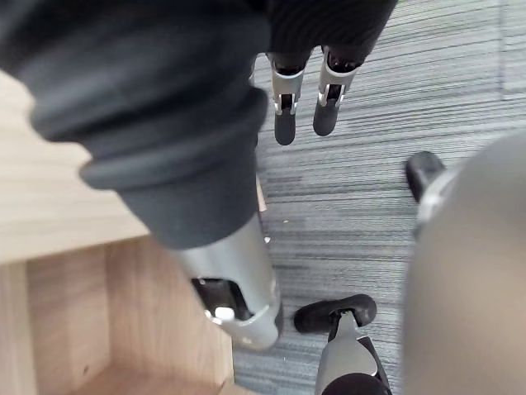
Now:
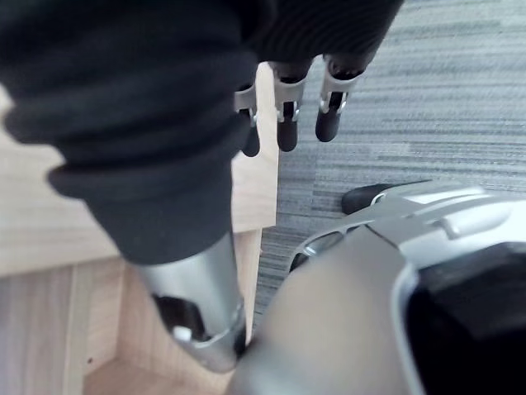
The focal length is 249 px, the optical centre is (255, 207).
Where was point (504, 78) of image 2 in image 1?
[426, 43]
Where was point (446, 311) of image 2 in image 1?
moved
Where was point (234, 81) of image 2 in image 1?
on the gripper
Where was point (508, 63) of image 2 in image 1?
[428, 27]
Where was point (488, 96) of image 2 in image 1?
[413, 64]
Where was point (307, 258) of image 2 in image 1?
moved
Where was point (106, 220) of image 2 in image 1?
on the gripper
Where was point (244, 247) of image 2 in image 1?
hidden
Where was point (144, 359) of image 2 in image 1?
[137, 359]
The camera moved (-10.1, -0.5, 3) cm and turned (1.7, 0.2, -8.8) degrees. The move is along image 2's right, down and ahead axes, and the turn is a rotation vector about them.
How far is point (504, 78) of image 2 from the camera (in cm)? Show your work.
In image 1: (426, 43)
Lens distortion: too large to triangulate
Depth by eye ≈ 48.0 cm
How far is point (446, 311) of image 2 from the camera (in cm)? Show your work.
In image 1: it moved, so can't triangulate
Depth by eye ≈ 6.4 cm
